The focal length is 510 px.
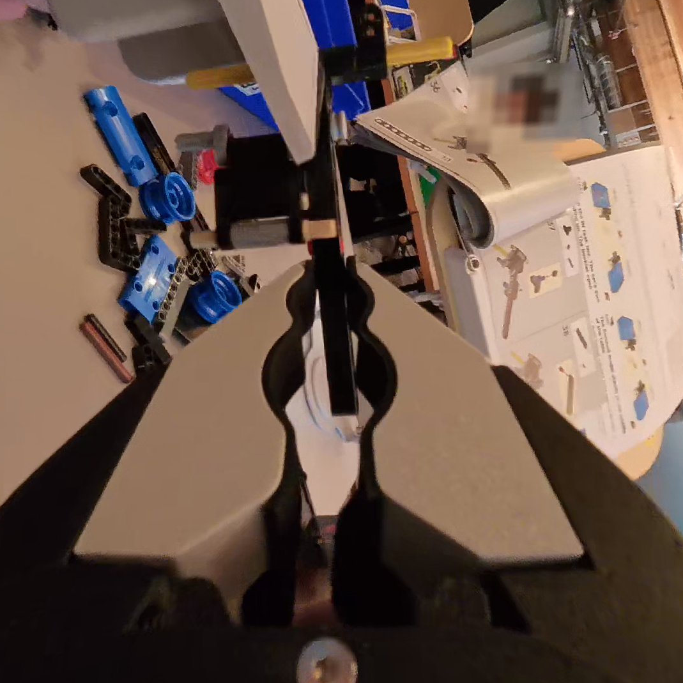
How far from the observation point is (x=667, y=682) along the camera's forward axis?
0.055 metres

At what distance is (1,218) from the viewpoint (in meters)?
0.223

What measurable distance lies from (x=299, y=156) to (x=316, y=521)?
35.5cm

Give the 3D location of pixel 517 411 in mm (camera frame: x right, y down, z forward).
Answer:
(29, 11, 86)

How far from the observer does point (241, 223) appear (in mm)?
141

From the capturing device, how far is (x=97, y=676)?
0.050 meters

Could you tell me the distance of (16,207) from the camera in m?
0.231

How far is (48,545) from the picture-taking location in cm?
6.5

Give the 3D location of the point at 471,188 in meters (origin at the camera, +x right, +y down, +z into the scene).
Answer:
(0.095, -0.114, 0.373)

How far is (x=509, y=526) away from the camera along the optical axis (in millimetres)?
69

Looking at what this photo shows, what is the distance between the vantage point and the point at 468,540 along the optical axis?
2.64 inches

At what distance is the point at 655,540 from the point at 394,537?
33 millimetres

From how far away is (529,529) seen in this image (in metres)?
0.069

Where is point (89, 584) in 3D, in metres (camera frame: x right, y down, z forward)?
(-0.030, 0.028, 0.061)
